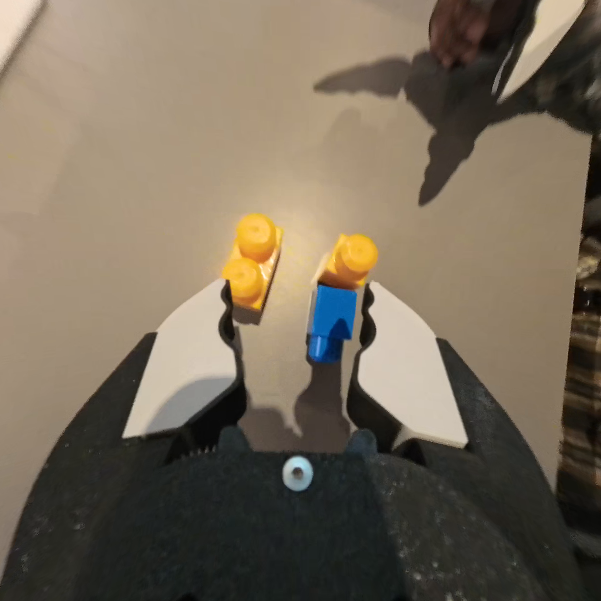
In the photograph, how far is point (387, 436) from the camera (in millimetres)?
67

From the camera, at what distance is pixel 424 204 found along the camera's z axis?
0.248m

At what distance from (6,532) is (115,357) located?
0.132m

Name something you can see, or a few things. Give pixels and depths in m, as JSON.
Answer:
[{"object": "small blue one-stud plastic block", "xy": [331, 317], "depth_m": 0.191}]

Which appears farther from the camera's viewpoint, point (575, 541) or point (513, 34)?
point (575, 541)

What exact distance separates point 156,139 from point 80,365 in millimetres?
201

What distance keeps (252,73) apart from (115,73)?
0.122 m

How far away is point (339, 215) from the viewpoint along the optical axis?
0.777 feet

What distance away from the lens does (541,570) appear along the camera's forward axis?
0.042 m

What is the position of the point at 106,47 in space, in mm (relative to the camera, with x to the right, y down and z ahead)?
(-177, -231, 229)

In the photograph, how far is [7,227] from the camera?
0.202 meters

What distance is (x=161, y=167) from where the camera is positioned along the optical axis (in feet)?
0.729

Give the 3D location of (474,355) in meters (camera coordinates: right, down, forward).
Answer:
(0.162, 0.051, 0.234)

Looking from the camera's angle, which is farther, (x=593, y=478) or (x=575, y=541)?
(x=575, y=541)

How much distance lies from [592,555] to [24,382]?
0.584m

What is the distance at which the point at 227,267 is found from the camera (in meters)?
0.163

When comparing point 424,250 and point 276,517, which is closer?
point 276,517

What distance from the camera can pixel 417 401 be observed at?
2.68 inches
